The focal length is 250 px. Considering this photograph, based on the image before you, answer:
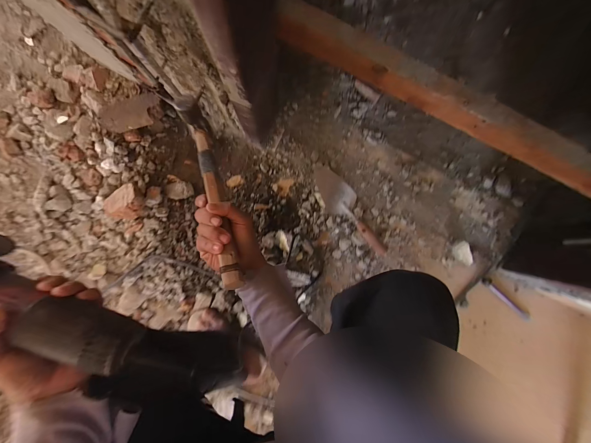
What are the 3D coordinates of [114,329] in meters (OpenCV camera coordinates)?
(-0.194, 0.115, 0.268)

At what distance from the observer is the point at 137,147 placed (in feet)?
2.15

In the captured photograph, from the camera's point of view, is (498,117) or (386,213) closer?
(498,117)

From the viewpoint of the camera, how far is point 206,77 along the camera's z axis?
44.0 centimetres

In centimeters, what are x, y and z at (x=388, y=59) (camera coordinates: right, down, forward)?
(14.1, -24.7, 38.1)

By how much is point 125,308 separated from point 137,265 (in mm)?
127

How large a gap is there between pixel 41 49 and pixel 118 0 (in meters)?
0.56

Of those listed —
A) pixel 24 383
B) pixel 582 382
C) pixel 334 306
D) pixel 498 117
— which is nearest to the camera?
pixel 24 383

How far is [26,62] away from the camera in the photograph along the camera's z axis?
2.219ft

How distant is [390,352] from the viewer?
1.202ft

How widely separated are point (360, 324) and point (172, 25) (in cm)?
52.1

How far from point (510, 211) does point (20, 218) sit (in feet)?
4.54

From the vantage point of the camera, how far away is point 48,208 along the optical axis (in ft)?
2.10

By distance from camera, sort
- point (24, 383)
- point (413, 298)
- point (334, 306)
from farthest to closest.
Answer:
1. point (334, 306)
2. point (413, 298)
3. point (24, 383)

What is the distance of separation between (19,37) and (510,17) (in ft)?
4.55

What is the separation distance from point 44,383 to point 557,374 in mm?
1218

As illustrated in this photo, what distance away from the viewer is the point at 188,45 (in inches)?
14.28

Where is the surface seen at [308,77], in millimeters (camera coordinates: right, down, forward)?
(36, -401, 701)

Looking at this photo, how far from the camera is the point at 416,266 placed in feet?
2.43

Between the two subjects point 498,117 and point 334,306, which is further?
point 334,306

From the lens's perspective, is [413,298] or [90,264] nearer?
[413,298]

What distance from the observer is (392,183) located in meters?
0.74

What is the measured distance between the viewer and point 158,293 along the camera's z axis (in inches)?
26.71
